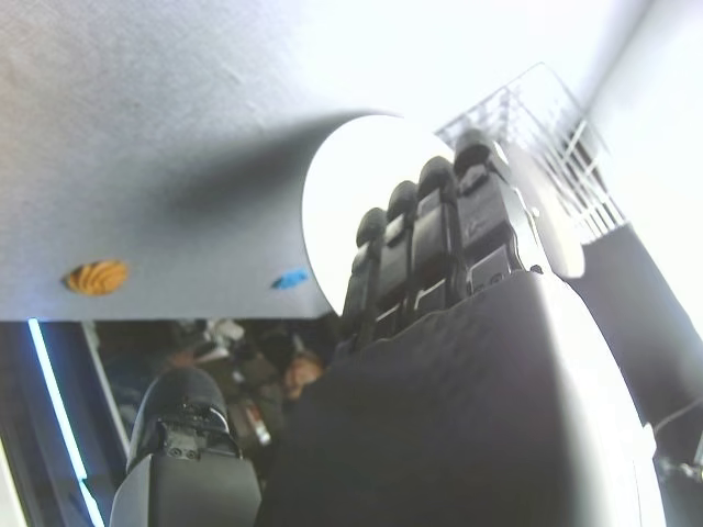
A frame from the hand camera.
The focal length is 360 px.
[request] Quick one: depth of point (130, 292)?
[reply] 34.5 centimeters.
